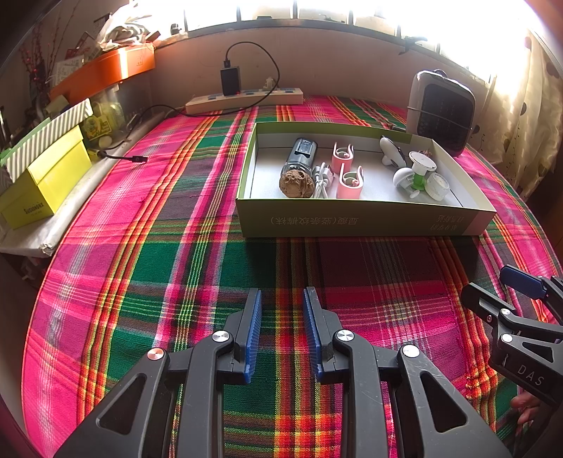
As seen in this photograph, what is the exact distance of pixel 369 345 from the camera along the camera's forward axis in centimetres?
7.1

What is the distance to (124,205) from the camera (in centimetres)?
19.3

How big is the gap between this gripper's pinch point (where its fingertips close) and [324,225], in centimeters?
5.6

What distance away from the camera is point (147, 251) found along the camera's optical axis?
0.504ft

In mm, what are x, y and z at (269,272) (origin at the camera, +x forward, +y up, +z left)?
(142, -22, 8)

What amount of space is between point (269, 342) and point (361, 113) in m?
0.452

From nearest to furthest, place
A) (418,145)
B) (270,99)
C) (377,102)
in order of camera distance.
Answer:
1. (418,145)
2. (270,99)
3. (377,102)

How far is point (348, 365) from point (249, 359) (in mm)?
36

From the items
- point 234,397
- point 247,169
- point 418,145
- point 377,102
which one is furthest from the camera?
point 377,102

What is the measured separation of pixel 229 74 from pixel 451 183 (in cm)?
45.0

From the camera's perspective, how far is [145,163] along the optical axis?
24.9 cm

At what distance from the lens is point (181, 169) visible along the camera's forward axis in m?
0.230

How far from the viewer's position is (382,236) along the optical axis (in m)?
0.159

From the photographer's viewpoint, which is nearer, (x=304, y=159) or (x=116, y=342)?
(x=116, y=342)

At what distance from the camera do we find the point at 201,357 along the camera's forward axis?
2.57 inches

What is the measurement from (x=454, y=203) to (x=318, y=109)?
309 millimetres

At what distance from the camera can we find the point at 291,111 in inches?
13.99

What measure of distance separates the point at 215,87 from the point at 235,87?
0.365 feet

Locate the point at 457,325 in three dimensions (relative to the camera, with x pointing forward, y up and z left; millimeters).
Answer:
(107, -61, -125)

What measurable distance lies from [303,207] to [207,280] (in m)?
0.079

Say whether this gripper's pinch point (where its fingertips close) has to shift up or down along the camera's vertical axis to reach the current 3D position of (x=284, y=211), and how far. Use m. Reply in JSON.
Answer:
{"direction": "up", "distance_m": 0.053}

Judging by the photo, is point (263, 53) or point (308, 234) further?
point (263, 53)

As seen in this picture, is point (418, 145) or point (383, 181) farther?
point (418, 145)

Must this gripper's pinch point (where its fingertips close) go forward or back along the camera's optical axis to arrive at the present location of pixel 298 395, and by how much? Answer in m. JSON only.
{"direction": "back", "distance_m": 0.038}

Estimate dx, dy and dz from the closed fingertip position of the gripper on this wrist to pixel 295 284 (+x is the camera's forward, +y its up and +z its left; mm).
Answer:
(5, 6, -9)

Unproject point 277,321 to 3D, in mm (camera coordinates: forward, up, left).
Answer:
(121, -48, 2)

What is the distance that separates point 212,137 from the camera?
0.285m
